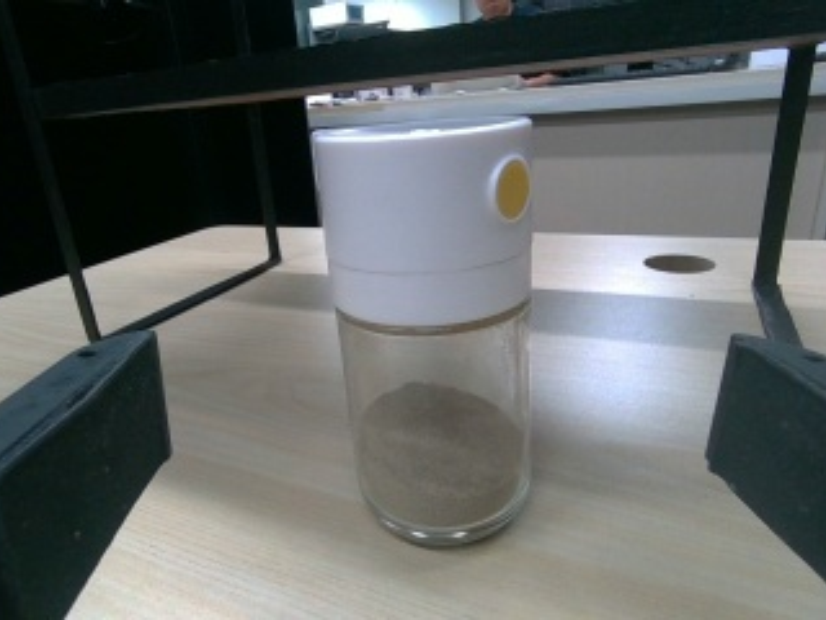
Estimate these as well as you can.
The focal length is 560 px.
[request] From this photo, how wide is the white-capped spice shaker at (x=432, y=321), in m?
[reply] 0.072m
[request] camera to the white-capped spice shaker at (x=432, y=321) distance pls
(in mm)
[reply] 192mm
